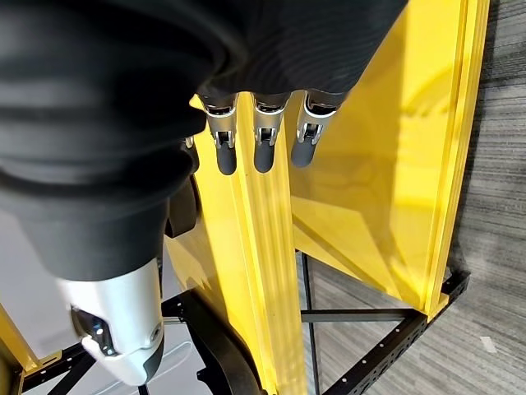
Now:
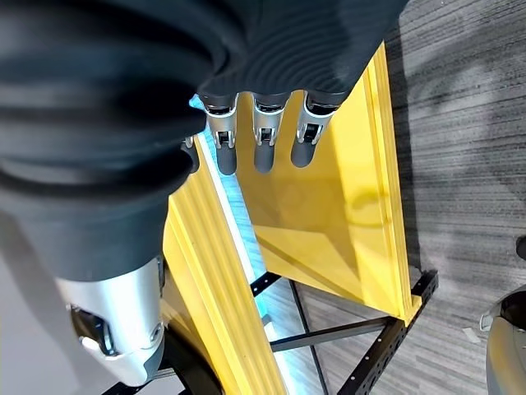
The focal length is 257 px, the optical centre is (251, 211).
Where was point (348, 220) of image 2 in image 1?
[393, 201]
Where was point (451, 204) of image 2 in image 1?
[509, 203]
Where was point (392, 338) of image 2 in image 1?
[411, 331]
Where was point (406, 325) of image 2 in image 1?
[428, 321]
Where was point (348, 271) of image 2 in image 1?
[377, 256]
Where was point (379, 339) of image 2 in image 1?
[397, 329]
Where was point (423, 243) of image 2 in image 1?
[463, 241]
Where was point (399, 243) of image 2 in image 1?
[445, 234]
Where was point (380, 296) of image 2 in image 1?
[406, 287]
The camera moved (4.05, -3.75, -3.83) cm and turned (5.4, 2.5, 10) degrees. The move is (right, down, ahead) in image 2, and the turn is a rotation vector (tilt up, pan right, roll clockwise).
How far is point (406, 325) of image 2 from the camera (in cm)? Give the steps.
Same point in image 1: (428, 321)
Lens distortion: small
Corrected for the turn = (428, 321) rotated by (-5.4, -2.5, -10) degrees = (437, 314)
Parallax in x = 437 - 406 = 31 px
Pixels from centre = 437 - 251 = 186 px
Depth = (focal length * move right - pixels from centre * move ahead) / parallax = (257 * 4.05 - 186 * (-3.83)) / 31 = (1040.85 - (-712.38)) / 31 = 1753.23 / 31 = 56.6 cm
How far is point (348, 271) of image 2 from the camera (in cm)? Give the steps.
Same point in image 1: (377, 256)
Lens distortion: small
Corrected for the turn = (377, 256) rotated by (-5.4, -2.5, -10) degrees = (373, 258)
Parallax in x = 373 - 348 = 25 px
Pixels from centre = 373 - 251 = 122 px
Depth = (focal length * move right - pixels from centre * move ahead) / parallax = (257 * 4.05 - 122 * (-3.83)) / 25 = (1040.85 - (-467.26)) / 25 = 1508.11 / 25 = 60.3 cm
